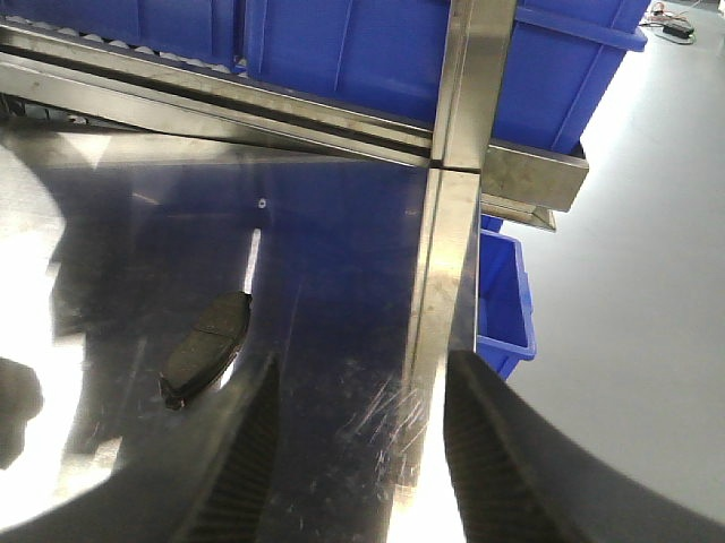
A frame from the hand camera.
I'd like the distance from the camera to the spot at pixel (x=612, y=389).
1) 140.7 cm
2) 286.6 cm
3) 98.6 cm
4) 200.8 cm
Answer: 1
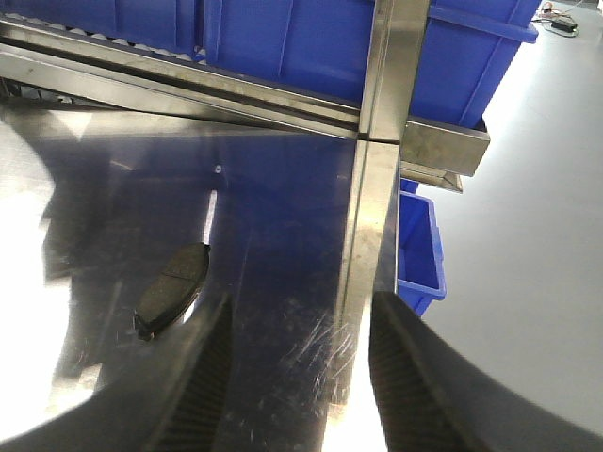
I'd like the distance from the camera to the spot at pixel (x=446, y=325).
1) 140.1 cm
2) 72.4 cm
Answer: 1
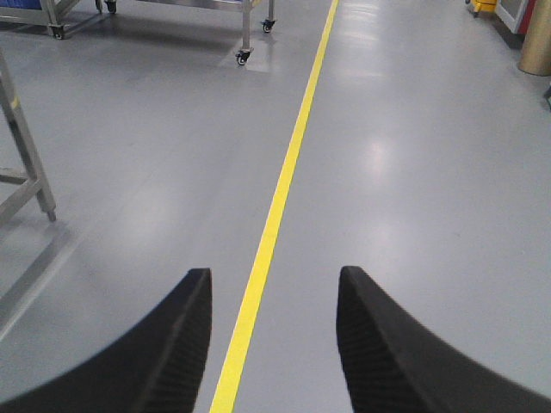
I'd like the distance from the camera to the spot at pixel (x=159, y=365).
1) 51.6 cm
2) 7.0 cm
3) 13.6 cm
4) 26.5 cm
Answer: 2
